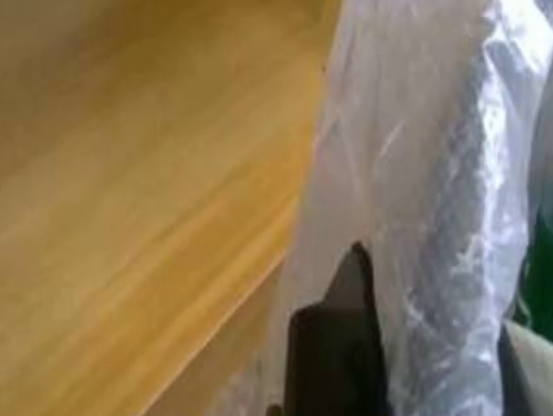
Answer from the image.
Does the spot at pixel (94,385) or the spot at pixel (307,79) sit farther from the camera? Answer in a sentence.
The spot at pixel (307,79) sits farther back.

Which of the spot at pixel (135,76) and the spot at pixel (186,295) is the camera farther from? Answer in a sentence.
The spot at pixel (135,76) sits farther back.

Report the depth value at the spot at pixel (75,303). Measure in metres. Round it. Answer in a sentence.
The camera is 0.38 m from the spot at pixel (75,303).

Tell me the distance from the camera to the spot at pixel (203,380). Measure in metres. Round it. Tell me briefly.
0.40 m.

